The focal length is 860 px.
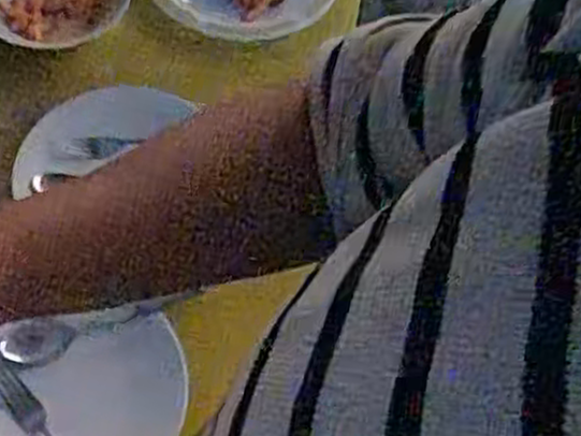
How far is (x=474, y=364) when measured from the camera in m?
0.250

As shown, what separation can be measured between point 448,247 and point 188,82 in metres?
0.635

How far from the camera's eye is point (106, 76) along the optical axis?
84.5cm

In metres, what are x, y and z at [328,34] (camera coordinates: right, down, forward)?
(0.035, -0.185, 0.883)

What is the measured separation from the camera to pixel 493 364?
24.5cm

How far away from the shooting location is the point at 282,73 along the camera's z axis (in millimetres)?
889

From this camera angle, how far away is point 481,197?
27.3 centimetres

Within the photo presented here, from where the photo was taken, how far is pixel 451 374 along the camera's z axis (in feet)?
0.832

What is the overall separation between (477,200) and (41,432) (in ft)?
1.541

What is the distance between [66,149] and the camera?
77.1cm

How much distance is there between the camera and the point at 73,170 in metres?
0.772

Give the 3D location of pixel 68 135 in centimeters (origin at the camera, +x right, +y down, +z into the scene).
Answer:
(-20.6, -7.6, 77.3)

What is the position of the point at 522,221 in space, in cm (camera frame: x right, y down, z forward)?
(6.4, 0.1, 25.8)

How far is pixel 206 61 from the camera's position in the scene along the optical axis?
0.871m
